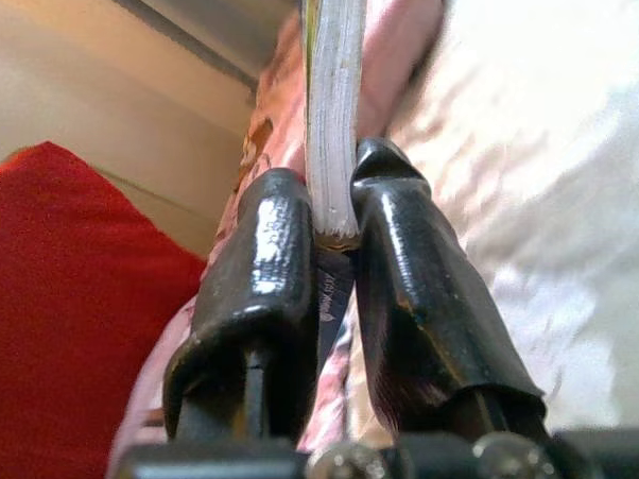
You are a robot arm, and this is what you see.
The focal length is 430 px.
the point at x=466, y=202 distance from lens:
32.7 cm
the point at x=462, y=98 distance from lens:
40.4 cm
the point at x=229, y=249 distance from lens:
6.7 cm
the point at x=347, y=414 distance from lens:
32.6 cm
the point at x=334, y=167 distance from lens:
7.4 cm
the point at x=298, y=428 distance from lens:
7.7 cm
